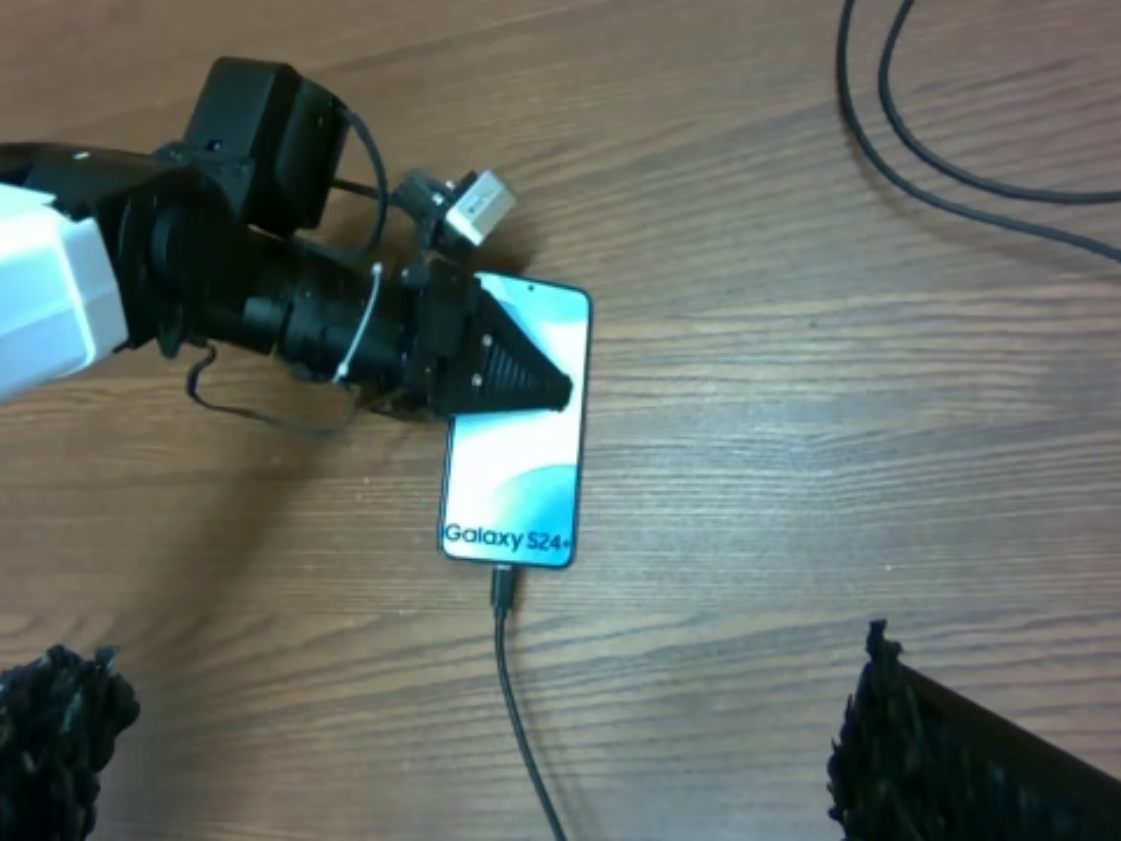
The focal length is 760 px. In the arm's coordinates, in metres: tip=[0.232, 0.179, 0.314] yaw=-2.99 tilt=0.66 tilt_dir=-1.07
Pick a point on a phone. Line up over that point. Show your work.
Phone: at (510, 489)
Where the gripper would land: (645, 595)
Gap right in the image ≈ -0.071 m
Gap up in the image ≈ 0.056 m
Image right, in the arm's axes = (cos(yaw), sin(yaw)) = (cos(-2.99), sin(-2.99)) = (-0.989, -0.151)
Image up, in the arm's axes = (-sin(yaw), cos(yaw)) = (0.151, -0.989)
Move = gap right × image right + gap up × image up = -0.071 × (-0.989, -0.151) + 0.056 × (0.151, -0.989) = (0.079, -0.045) m
New position = tip + move = (0.232, 0.179) + (0.079, -0.045) = (0.311, 0.134) m
Distance to move = √(0.079² + (-0.045)²) = 0.091 m
Lined up before moving (within 0.02 m)? 0.091 ≥ 0.02, so no
